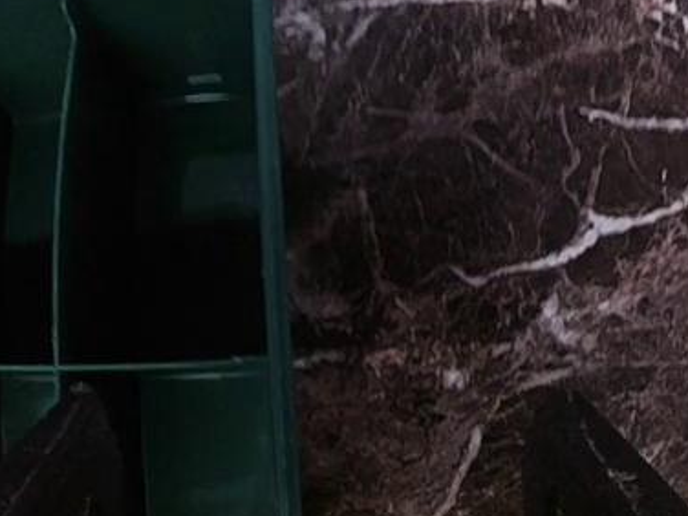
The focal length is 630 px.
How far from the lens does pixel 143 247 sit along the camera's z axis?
226 mm

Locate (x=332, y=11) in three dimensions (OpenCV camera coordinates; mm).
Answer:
(-4, -102, 247)

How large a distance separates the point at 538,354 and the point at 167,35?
0.561 ft

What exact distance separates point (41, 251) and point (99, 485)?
175 mm

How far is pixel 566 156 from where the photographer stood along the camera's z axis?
0.231 meters

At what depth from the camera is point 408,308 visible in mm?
221

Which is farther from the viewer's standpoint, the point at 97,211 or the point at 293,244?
the point at 293,244

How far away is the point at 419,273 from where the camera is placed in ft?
0.734

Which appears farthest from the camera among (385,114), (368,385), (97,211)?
(385,114)

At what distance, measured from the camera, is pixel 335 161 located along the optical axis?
0.765ft

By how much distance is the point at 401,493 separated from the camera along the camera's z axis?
20.8 cm

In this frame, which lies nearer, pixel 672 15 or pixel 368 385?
pixel 368 385

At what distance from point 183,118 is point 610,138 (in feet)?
0.557

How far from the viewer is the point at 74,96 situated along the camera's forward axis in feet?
0.560

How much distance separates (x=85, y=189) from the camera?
0.179 meters

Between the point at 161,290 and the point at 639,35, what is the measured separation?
22.5 centimetres

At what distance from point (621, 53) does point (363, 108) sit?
0.115 metres

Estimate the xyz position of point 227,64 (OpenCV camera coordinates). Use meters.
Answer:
(-0.042, -0.070, 0.217)

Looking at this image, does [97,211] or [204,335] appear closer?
[97,211]

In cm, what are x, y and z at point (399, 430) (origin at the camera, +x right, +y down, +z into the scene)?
(2.0, 6.0, 21.2)

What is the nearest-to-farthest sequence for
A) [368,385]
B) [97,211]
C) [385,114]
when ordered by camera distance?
[97,211] < [368,385] < [385,114]

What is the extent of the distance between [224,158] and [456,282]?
0.098 m

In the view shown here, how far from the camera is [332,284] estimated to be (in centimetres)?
22.4
